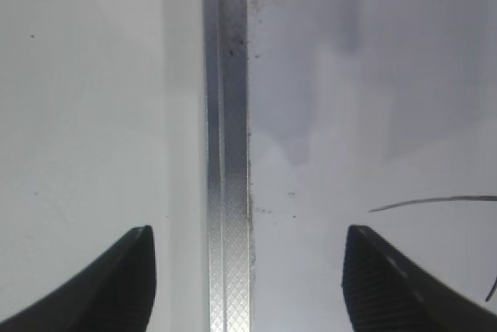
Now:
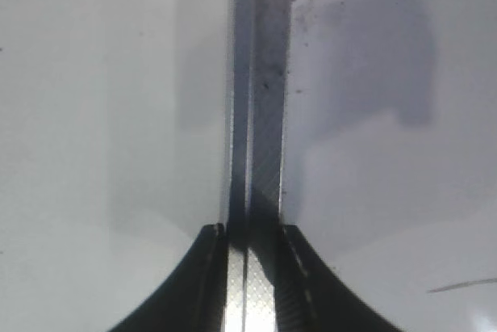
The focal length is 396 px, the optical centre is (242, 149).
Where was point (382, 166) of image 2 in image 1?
[325, 113]
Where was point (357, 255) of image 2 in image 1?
[310, 184]
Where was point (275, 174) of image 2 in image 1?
[242, 121]
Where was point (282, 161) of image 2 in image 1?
[247, 111]
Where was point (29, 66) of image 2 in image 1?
[55, 45]
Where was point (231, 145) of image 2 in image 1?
[208, 100]
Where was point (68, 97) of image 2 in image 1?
[84, 67]
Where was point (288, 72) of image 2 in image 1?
[248, 42]
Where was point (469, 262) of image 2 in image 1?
[400, 189]
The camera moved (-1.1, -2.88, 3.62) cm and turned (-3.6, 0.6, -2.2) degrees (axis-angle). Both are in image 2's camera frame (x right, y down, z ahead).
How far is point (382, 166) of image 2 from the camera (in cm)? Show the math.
In image 1: (325, 113)
Lens distortion: small
Corrected for the turn = (325, 113) rotated by (3.6, -0.6, 2.2) degrees = (323, 91)
Disparity in y = 91 - 166 = -75 px
Pixels from centre = 91 - 149 = -58 px
Depth = (focal length * move down - pixels from centre * move ahead) / disparity = (396 * (-2.88) - (-58) * 3.62) / (-75) = (-1140.48 - (-209.96)) / (-75) = -930.52 / (-75) = 12.4 cm
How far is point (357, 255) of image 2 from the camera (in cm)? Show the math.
In image 1: (310, 184)
Lens distortion: small
Corrected for the turn = (310, 184) rotated by (3.6, -0.6, 2.2) degrees = (305, 161)
Disparity in y = 161 - 255 = -94 px
Pixels from centre = 161 - 149 = 12 px
Depth = (focal length * move down - pixels from centre * move ahead) / disparity = (396 * (-2.88) - 12 * 3.62) / (-94) = (-1140.48 - 43.44) / (-94) = -1183.92 / (-94) = 12.6 cm
